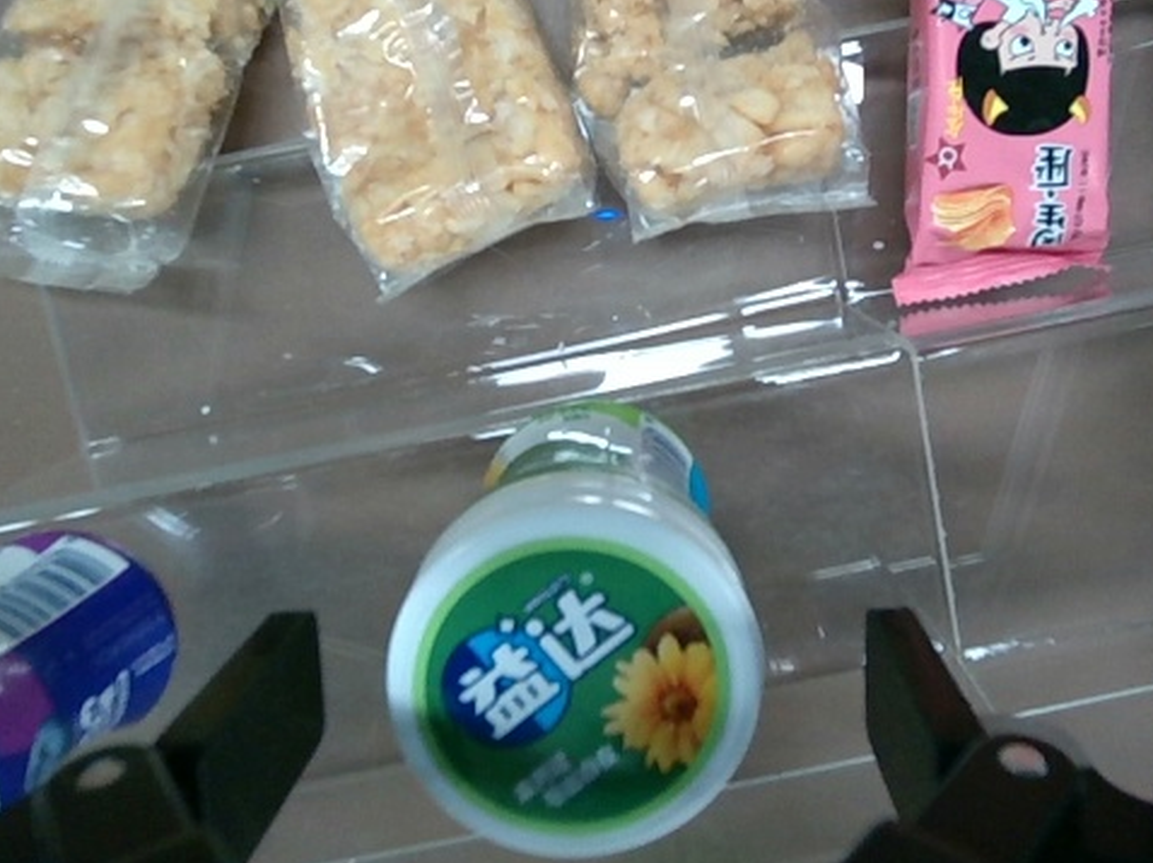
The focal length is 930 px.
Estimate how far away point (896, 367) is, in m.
0.296
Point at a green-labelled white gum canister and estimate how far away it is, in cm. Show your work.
Position in the image: (577, 666)
Edges: (390, 704), (739, 574)
Size in pixels = sqrt((739 - 390)^2 + (704 - 574)^2) = 372 px
Physical size ≈ 5.4 cm
Depth = focal length * physical size / size in pixels = 930 * 5.4 / 372 = 13.5 cm
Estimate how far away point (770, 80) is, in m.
0.245
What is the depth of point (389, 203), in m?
0.250
